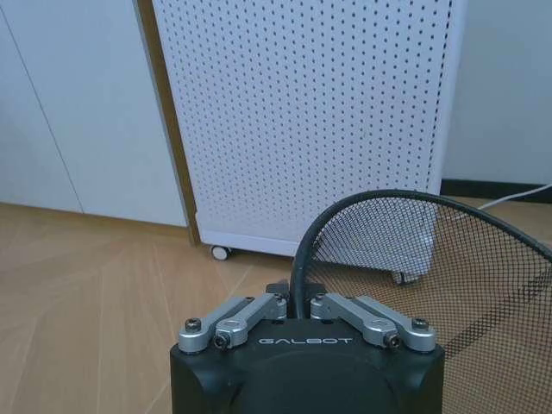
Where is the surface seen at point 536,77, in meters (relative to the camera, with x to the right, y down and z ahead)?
(0.698, -0.363, 0.899)

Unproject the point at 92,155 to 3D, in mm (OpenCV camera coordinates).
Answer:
(-504, -157, 933)

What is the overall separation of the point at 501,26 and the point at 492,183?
0.442 m

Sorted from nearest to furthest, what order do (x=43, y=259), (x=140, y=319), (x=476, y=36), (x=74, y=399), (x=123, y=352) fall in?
(x=74, y=399) < (x=123, y=352) < (x=140, y=319) < (x=476, y=36) < (x=43, y=259)

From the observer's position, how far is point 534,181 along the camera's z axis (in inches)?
39.93

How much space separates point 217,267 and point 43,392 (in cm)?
42.7

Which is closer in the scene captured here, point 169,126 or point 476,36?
point 169,126

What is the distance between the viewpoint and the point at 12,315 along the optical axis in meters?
0.796

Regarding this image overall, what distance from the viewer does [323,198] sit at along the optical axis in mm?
708

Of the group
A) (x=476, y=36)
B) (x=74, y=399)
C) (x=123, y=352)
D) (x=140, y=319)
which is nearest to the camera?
(x=74, y=399)

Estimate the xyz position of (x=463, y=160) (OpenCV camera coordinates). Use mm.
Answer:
(592, -163, 1061)

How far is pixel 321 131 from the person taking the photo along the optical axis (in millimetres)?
641

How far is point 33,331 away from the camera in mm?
742

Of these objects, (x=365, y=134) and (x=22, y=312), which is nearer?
(x=365, y=134)

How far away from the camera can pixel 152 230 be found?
1076 mm

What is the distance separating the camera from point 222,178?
77.5 centimetres

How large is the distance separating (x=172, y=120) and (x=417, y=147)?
0.542 m

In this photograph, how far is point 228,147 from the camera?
732 mm

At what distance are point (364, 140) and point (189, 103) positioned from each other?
0.370m

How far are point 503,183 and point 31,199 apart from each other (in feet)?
5.019

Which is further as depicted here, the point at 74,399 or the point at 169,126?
the point at 169,126

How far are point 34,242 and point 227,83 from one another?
2.895 ft

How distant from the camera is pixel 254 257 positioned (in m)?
0.921
